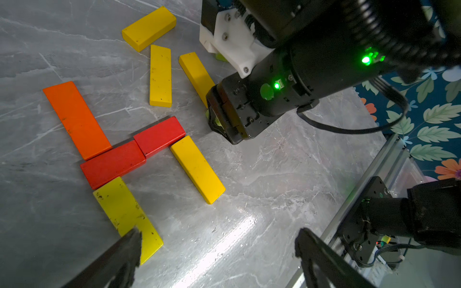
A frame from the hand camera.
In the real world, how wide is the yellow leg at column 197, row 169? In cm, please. 3.1 centimetres
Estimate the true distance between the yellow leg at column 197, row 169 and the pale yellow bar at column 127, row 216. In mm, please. 92 millimetres
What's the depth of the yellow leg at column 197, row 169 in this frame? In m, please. 0.219 metres
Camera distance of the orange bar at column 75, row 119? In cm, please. 18.2 centimetres
